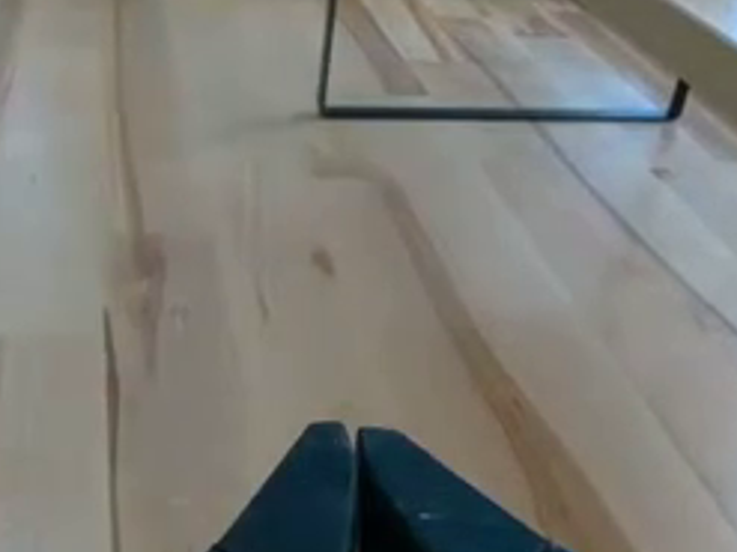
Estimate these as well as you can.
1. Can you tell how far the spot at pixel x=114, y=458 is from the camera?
It's 0.276 m away.
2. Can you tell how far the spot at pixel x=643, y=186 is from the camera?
It's 0.476 m away.
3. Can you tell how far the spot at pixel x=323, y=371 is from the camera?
It's 0.324 m away.
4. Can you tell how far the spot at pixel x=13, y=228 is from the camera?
It's 0.372 m away.
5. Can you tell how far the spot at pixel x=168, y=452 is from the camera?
It's 0.282 m away.
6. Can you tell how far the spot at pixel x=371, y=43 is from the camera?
It's 0.595 m away.
